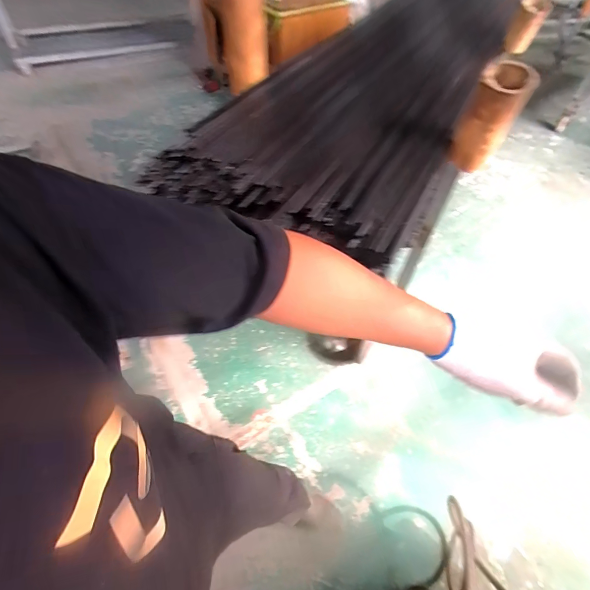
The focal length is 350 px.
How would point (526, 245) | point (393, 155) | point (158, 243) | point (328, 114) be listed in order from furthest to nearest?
point (526, 245)
point (328, 114)
point (393, 155)
point (158, 243)

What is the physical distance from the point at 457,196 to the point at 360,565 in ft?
7.198

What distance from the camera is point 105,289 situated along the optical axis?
9.15 inches

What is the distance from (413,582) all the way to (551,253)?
6.295 feet

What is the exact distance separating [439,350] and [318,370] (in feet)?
4.215

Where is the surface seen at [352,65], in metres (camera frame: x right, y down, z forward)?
(0.168, -0.671, 1.027)

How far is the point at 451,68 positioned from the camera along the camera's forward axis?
3.447ft

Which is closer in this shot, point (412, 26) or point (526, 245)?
point (412, 26)

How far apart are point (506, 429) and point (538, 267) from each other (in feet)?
3.705

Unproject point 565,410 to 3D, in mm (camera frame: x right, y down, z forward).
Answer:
(274, 117, 355)

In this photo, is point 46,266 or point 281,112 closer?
point 46,266

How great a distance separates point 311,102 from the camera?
85.9cm

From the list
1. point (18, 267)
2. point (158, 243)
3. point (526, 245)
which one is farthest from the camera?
point (526, 245)

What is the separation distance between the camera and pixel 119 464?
229mm

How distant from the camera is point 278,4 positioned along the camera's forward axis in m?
2.088

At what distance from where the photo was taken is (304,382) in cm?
158.3

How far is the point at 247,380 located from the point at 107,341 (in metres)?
1.382

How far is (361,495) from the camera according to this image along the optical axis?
1326 mm

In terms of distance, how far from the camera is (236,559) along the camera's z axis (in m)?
1.219

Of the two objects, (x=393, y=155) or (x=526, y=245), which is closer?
(x=393, y=155)

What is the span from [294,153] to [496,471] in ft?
4.750

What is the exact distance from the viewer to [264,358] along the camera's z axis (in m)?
1.657

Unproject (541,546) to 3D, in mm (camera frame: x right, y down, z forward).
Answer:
(890, 910, 1268)
